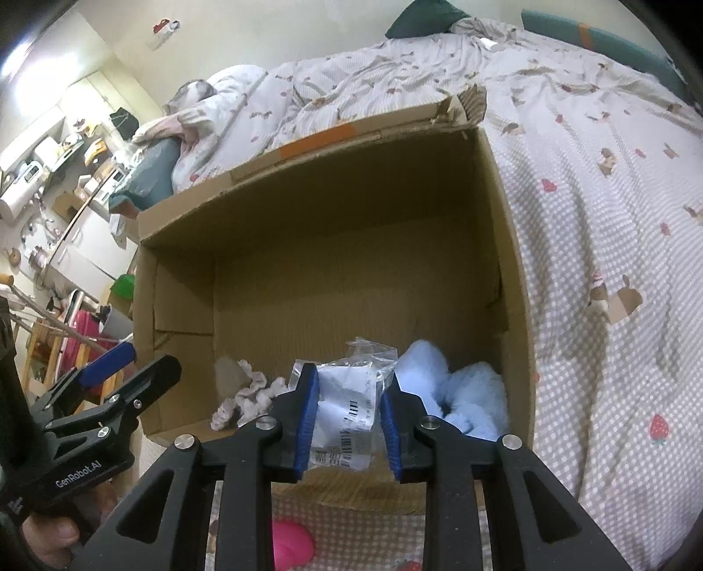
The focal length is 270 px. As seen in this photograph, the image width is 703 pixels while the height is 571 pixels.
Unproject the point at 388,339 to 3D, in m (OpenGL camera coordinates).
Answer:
(0.030, -0.027, -0.209)

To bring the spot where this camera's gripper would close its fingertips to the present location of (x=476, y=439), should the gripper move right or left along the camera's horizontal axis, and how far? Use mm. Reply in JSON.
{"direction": "right", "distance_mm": 38}

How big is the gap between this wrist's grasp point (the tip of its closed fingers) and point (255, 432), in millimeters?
64

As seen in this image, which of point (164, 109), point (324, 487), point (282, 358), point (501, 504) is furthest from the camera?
point (164, 109)

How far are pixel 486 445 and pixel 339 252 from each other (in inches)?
7.70

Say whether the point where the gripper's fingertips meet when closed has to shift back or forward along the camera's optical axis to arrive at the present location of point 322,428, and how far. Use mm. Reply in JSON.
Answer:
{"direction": "back", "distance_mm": 29}

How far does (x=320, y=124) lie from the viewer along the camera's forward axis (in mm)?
483

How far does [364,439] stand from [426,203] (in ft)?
0.533

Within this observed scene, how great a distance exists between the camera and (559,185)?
0.665 ft

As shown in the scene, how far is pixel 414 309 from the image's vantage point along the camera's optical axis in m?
0.205

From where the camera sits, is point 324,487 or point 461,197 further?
point 461,197

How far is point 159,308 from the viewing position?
212 mm

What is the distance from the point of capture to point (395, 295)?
212 mm

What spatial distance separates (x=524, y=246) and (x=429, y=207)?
105mm

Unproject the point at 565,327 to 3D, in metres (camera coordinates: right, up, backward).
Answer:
(0.176, -0.019, -0.168)

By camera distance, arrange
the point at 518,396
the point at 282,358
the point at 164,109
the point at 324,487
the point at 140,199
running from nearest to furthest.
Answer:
1. the point at 518,396
2. the point at 324,487
3. the point at 282,358
4. the point at 140,199
5. the point at 164,109

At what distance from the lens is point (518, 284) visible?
9.5 cm

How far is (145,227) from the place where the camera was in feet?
0.666

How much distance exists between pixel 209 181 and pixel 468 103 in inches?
12.09

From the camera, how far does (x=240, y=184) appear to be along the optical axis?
0.147m

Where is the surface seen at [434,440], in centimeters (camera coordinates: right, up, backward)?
(2.5, -3.9, -6.9)

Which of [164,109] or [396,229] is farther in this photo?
[164,109]

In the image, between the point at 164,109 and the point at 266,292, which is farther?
the point at 164,109

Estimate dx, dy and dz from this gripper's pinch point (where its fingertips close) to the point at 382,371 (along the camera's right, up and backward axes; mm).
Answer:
(12, 10, 23)

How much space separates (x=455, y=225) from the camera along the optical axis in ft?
0.653

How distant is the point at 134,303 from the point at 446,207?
277mm

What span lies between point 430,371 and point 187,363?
233 millimetres
